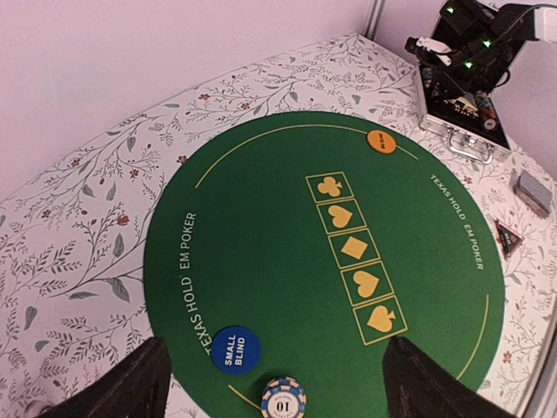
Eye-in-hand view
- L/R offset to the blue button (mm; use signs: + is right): -39
